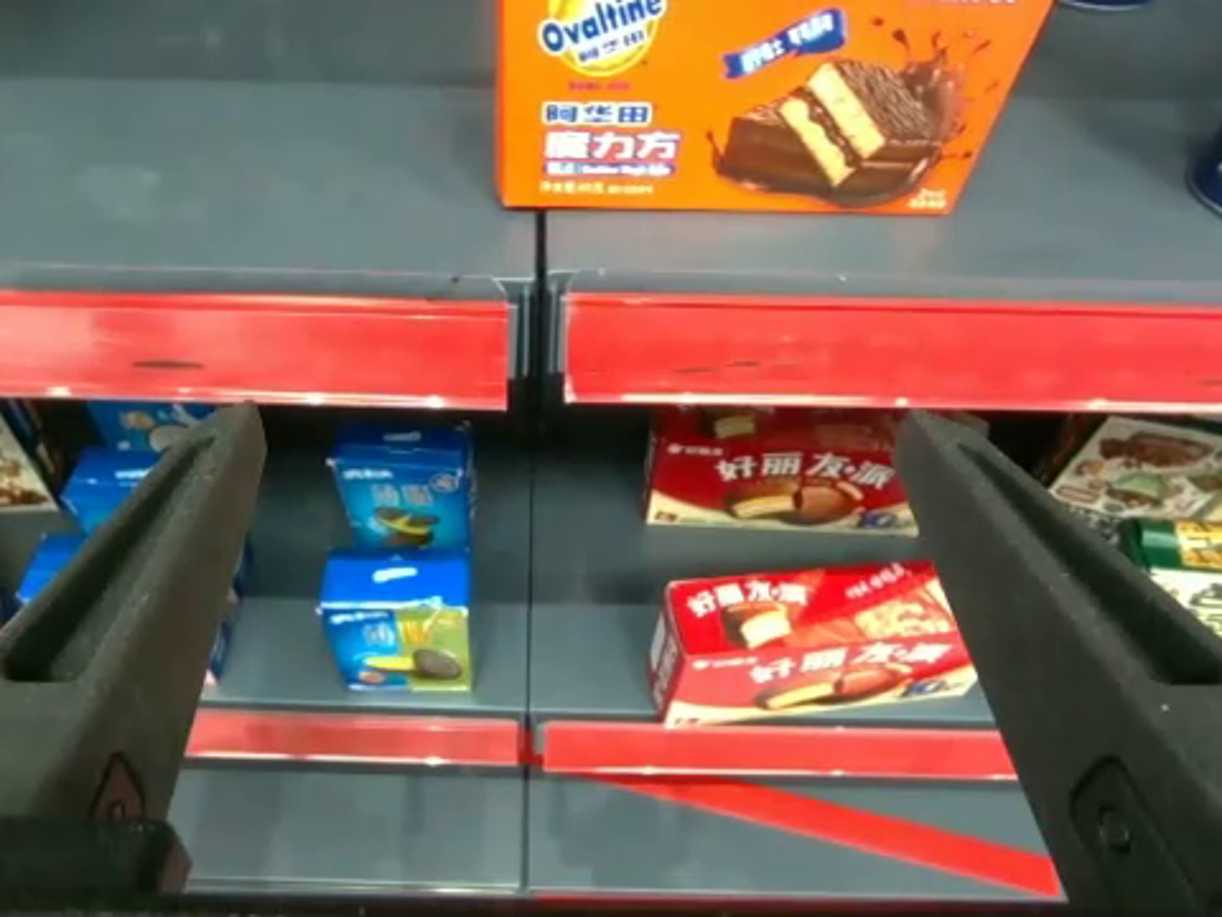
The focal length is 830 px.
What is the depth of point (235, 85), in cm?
37.7
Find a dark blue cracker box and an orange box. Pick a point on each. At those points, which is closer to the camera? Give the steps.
Dark blue cracker box: pixel (403, 467), depth: about 58.9 cm
Orange box: pixel (810, 105), depth: about 27.8 cm
Comparison: 27.8 < 58.9
Closer: orange box
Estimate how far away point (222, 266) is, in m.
0.298
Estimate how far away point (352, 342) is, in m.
0.295
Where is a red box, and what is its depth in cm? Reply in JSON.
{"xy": [780, 645], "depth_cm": 52.1}
